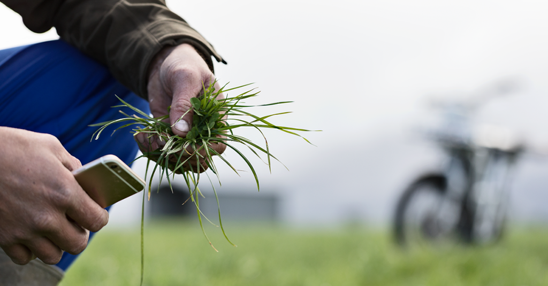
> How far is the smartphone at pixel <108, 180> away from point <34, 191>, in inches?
2.7
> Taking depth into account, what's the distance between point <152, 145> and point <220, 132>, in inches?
3.3
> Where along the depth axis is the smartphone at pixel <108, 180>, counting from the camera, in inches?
19.5
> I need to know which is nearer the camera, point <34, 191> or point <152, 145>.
point <34, 191>
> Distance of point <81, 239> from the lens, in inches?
19.7
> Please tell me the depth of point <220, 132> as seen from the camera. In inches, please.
21.6
